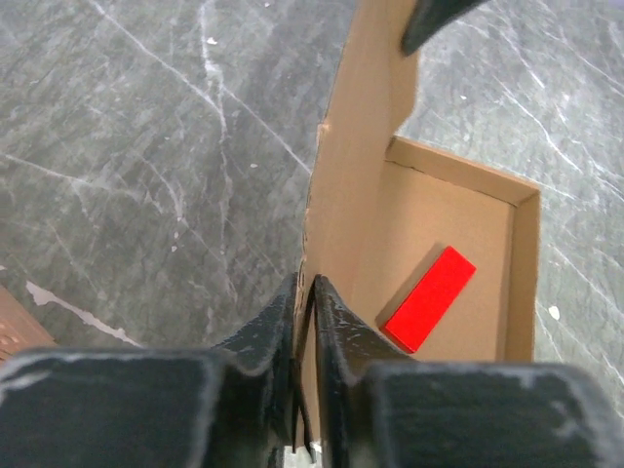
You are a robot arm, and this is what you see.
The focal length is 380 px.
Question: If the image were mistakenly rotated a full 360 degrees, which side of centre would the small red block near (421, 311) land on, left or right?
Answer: right

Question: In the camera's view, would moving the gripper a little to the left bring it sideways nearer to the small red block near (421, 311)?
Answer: no

